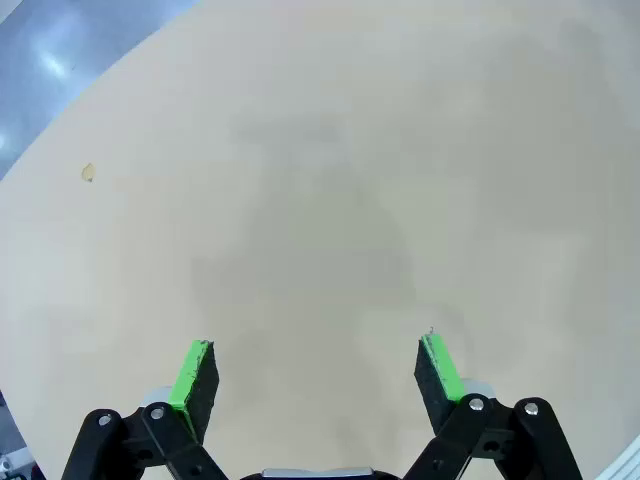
What distance is the spot at pixel (72, 78) from the camera at (meters)? Round it. Answer: Somewhere near 1.36 metres.
The spot at pixel (491, 323) closer than the spot at pixel (28, 106)? Answer: yes
What's the distance from my viewpoint to the spot at pixel (436, 122) (meters)? Round it. Answer: 0.26 metres or so.
Say the depth of the spot at pixel (208, 269). In meters, please. Round it. Answer: Roughly 0.27 metres.
Between the spot at pixel (28, 106) and the spot at pixel (436, 122), how far is it (meters)? Round it. Answer: roughly 2.11 metres
